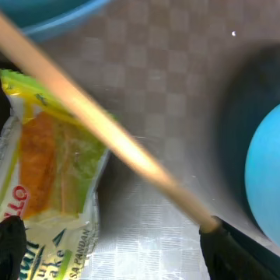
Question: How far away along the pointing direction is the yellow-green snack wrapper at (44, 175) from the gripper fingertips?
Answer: About 2.5 centimetres

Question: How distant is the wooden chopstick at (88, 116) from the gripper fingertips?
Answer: About 4.9 centimetres

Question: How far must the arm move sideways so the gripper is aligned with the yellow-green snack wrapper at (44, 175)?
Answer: Left by 3.0 centimetres

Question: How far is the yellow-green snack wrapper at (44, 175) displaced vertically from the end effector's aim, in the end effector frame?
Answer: Up by 0.7 centimetres

